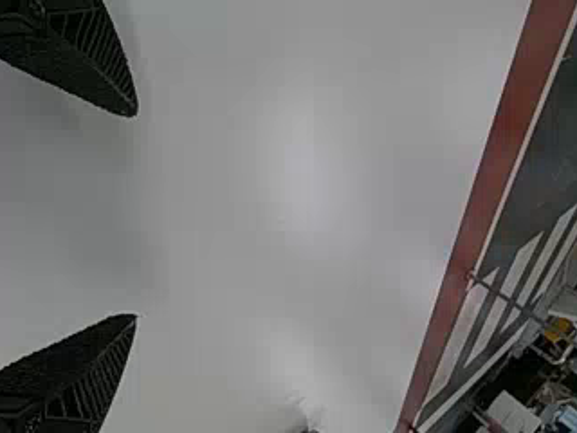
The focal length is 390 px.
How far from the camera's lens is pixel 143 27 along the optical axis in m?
0.19

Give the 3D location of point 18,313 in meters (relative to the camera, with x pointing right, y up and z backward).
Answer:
(-0.151, -0.054, -0.218)

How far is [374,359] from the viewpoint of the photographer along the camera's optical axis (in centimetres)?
61.1

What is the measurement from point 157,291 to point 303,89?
0.563 feet

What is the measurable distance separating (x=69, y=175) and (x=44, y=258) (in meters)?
0.05

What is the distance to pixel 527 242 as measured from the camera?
4123 millimetres

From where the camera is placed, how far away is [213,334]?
33.4 centimetres

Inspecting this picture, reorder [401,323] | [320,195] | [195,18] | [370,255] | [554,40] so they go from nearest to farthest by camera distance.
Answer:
[195,18]
[320,195]
[370,255]
[401,323]
[554,40]

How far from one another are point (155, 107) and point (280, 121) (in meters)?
0.09

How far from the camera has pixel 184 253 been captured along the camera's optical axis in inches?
10.64

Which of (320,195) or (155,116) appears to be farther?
(320,195)

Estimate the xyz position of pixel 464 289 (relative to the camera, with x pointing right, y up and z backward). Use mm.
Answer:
(1616, -672, -3563)

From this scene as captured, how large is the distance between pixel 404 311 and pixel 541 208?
4013mm

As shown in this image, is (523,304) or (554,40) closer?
(554,40)

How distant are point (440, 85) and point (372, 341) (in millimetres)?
371

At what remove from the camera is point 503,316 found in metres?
5.20

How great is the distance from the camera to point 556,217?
437.1cm

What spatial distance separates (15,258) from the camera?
0.663 feet

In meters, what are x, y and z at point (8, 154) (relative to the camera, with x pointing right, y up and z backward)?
(-0.128, 0.028, -0.178)

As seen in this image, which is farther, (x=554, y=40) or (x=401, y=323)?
(x=554, y=40)

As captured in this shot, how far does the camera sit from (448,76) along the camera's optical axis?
358 mm

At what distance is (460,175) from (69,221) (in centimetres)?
42.8

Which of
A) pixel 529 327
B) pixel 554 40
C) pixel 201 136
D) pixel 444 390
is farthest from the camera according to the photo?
pixel 529 327
